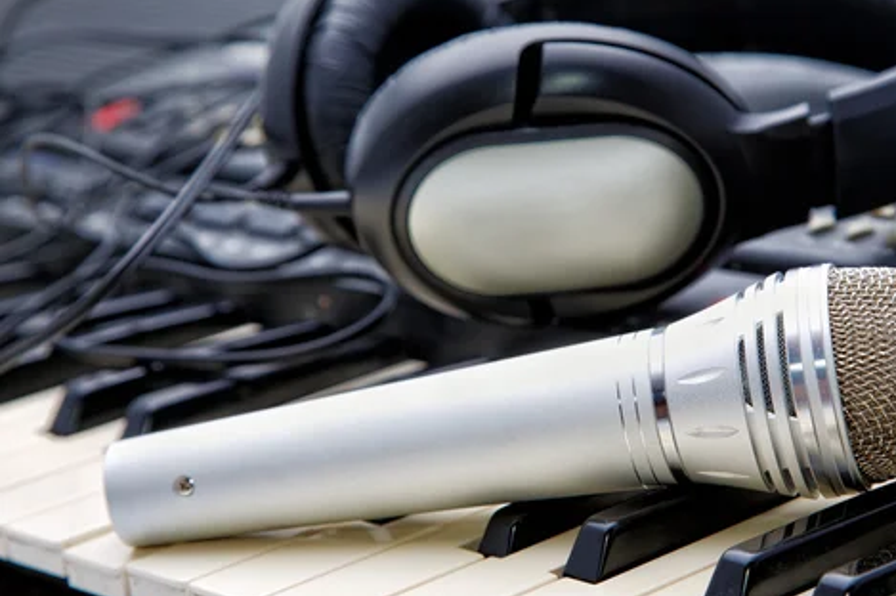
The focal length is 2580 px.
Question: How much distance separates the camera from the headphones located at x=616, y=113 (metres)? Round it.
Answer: Estimated at 0.58 m.

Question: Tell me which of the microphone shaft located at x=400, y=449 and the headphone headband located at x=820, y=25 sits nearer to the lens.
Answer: The nearer one is the microphone shaft.

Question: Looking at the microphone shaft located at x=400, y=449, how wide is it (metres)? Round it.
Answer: Around 0.03 m across.

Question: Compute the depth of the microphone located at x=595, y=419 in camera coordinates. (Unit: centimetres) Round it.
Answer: About 52 cm from the camera.

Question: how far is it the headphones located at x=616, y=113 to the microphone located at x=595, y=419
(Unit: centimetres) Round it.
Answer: Roughly 9 cm in a straight line.

